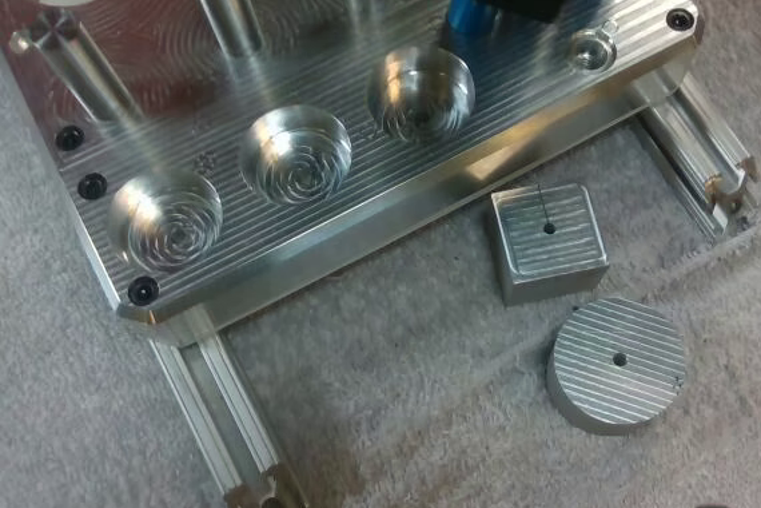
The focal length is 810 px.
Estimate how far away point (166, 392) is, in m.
0.331
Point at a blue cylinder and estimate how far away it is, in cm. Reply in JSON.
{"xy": [470, 16], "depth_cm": 30.4}
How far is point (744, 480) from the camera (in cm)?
31.8
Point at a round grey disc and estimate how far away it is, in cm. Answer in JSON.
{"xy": [618, 356], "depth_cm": 30.6}
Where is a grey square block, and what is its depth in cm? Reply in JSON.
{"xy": [548, 239], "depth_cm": 31.8}
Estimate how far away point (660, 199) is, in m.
0.354
